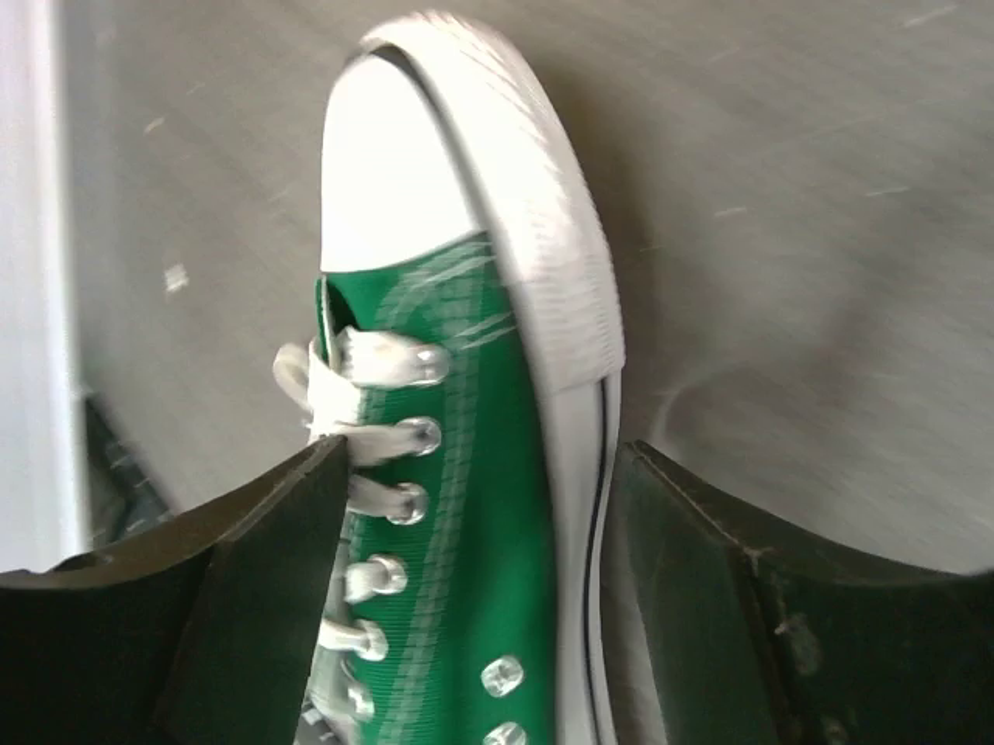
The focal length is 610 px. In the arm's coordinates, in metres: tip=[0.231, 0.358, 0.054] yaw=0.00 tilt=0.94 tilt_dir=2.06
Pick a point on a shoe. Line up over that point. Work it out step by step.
Shoe: at (463, 357)
Spot straight below the gripper: (479, 452)
Gap right in the image ~ 0.007 m (measured in the arm's xy plane; from this camera angle, the point appears left of the landing spot)
Gap up in the image ~ 0.024 m
Image right, in the arm's axes = (cos(yaw), sin(yaw)) = (cos(0.00), sin(0.00)) = (1.000, 0.000)
Image up, in the arm's axes = (-sin(yaw), cos(yaw)) = (0.000, 1.000)
Move = gap right * image right + gap up * image up = 0.007 * (1.000, 0.000) + 0.024 * (0.000, 1.000) = (0.007, 0.024) m
New position = tip + move = (0.231, 0.358) + (0.007, 0.024) = (0.238, 0.382) m
Distance to move = sqrt(0.007**2 + 0.024**2) = 0.025 m
Already lined up (within 0.02 m)? 0.025 >= 0.02, so no
